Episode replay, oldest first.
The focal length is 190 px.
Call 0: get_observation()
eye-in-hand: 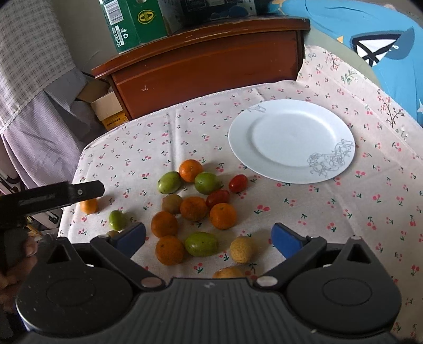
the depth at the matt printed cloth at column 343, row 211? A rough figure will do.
Approximately 19 cm.
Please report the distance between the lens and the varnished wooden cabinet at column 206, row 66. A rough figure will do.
Approximately 37 cm.
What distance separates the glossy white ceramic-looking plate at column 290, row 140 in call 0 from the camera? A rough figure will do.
Approximately 28 cm.
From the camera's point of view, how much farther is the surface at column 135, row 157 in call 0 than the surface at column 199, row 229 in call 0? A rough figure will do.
Approximately 12 cm.
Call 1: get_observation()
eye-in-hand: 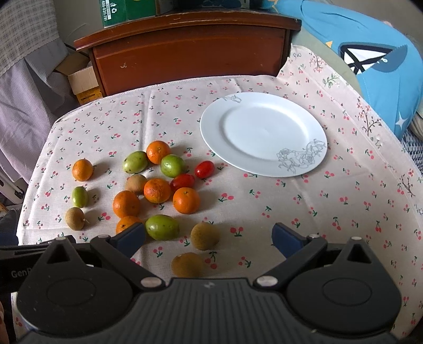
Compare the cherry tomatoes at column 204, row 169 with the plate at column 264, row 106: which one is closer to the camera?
The cherry tomatoes.
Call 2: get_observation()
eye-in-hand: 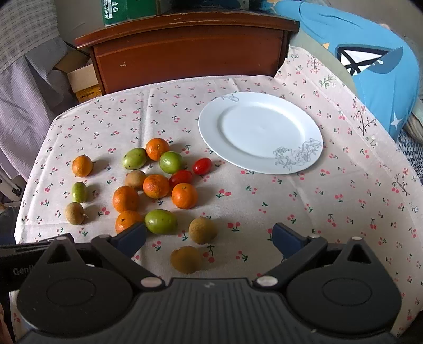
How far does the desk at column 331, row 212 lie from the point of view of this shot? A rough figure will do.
Approximately 21 cm.
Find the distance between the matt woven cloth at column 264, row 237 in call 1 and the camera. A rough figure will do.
Approximately 20 cm.
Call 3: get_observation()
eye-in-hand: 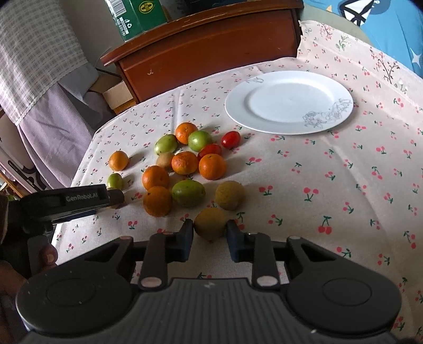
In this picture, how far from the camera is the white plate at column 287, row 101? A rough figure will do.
Approximately 27 cm.
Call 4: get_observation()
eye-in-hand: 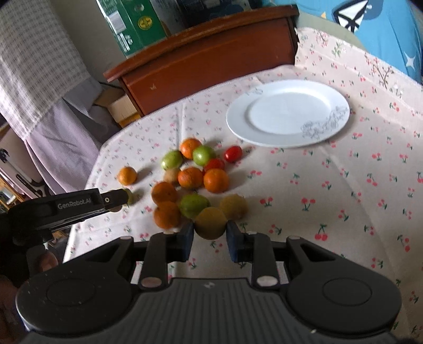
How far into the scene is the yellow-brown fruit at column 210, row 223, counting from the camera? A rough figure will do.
Approximately 14 cm.
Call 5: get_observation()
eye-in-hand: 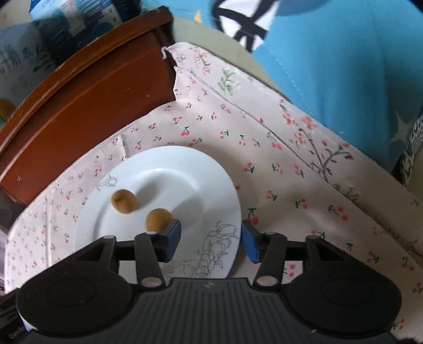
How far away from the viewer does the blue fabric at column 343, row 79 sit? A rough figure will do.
Approximately 7 cm.
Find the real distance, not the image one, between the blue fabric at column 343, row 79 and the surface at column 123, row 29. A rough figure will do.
Approximately 27 cm.
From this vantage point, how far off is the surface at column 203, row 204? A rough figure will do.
Approximately 19 cm.
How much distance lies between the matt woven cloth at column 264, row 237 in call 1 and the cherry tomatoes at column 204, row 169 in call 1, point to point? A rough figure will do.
Approximately 11 cm.
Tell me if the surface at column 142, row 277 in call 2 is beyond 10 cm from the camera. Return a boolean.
False
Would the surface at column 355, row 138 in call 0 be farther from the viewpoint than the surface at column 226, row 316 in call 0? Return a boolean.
True
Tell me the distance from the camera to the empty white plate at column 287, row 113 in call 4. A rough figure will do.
Approximately 28 cm.
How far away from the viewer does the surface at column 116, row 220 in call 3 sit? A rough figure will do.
Approximately 22 cm.
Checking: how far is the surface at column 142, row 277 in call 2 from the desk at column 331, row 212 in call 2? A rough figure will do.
Approximately 23 cm.
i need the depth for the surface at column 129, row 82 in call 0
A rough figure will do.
Approximately 37 cm.
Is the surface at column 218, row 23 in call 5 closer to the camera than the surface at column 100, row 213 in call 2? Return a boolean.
True
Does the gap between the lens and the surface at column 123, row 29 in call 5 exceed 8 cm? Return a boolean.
True
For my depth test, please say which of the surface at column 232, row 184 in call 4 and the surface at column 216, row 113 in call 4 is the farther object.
The surface at column 216, row 113 in call 4.
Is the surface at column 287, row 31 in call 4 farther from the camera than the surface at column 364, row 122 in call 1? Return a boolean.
True
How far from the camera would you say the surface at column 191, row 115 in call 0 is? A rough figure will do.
Approximately 39 cm.
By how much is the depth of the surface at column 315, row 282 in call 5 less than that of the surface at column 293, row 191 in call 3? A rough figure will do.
12 cm.
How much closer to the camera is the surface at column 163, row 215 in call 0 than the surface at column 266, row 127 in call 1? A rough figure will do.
8 cm.
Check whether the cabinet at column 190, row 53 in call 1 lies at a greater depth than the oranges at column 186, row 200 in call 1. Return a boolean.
True
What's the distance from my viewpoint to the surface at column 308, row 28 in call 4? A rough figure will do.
Approximately 29 cm.
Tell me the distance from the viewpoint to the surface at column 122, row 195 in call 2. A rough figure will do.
Approximately 20 cm.
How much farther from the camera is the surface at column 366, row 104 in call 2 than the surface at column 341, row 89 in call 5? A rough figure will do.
14 cm.
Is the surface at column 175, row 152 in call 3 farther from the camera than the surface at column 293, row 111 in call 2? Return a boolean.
False
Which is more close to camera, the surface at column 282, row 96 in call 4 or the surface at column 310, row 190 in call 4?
The surface at column 310, row 190 in call 4.
